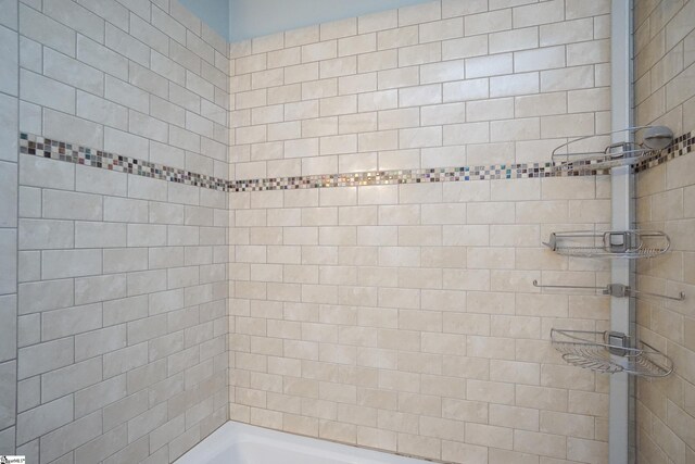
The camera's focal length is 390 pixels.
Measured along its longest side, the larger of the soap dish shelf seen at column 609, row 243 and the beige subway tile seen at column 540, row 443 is the soap dish shelf.
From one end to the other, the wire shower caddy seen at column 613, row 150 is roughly 27.6cm.
